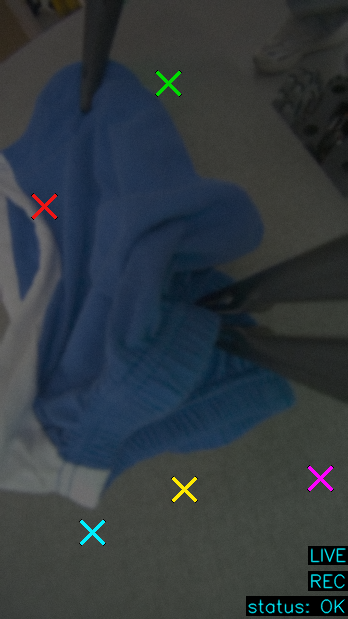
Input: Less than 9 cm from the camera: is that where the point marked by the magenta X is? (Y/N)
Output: N
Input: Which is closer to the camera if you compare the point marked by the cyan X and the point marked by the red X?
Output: point marked by the cyan X
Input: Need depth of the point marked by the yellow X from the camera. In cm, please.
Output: 13.2
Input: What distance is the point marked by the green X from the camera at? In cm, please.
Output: 23.4
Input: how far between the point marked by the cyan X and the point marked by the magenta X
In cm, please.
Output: 13.6
